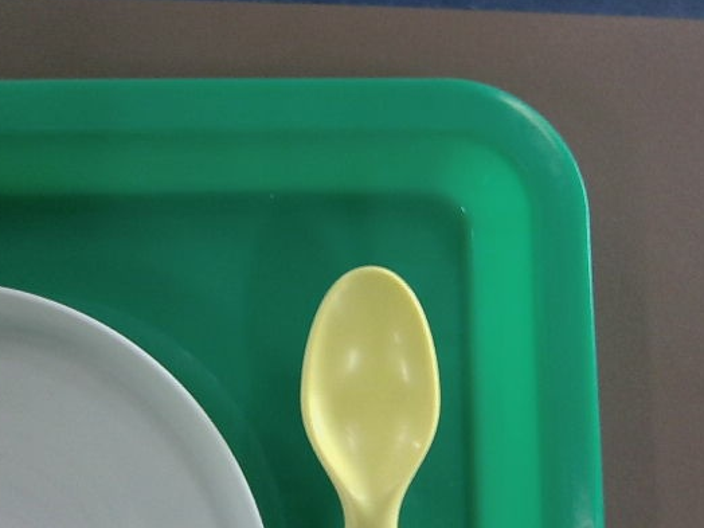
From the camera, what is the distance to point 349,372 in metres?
0.16

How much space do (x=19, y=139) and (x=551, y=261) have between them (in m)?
0.15

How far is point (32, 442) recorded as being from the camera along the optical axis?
17.7 cm

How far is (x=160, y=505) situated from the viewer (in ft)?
0.57

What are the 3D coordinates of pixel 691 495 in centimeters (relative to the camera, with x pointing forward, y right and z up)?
(19.7, 10.5, -7.2)

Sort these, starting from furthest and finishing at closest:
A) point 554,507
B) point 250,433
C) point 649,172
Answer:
point 649,172, point 250,433, point 554,507

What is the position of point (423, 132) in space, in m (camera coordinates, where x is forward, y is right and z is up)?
(0.171, 0.019, 0.036)

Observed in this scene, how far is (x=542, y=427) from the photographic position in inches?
6.64

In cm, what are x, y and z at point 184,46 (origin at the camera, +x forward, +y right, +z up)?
(20.5, -5.5, 7.2)

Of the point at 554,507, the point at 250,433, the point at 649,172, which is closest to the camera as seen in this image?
the point at 554,507

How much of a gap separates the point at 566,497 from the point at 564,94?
0.13 m

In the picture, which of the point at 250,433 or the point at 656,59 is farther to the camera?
the point at 656,59

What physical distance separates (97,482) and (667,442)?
0.17 meters

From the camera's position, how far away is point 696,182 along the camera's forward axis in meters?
0.21

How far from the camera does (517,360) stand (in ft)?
0.58

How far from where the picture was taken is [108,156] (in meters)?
0.18

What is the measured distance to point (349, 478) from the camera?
15.7 cm

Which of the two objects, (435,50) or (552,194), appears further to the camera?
(435,50)

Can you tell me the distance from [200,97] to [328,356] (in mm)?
77

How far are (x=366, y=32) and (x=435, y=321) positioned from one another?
9.8 centimetres

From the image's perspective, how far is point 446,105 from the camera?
17.0cm

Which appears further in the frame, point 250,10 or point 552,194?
point 250,10

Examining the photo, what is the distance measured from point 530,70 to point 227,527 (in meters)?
0.17
